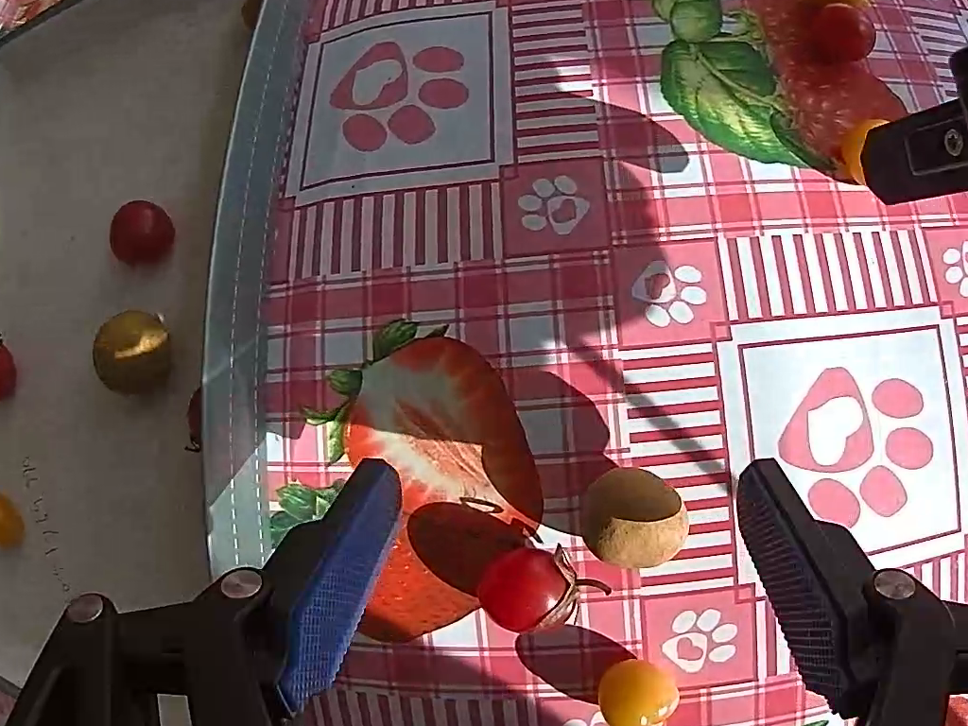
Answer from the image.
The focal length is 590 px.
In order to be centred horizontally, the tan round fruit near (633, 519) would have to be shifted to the left.
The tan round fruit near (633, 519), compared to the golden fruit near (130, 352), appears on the right side in the image.
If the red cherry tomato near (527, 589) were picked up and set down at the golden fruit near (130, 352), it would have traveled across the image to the left.
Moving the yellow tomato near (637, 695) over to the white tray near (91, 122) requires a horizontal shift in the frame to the left.
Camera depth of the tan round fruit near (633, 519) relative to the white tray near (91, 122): closer.
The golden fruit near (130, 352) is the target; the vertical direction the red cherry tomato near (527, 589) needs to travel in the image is up.
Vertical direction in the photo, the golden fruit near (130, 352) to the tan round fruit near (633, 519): down.
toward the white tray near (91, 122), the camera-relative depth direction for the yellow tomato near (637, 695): farther
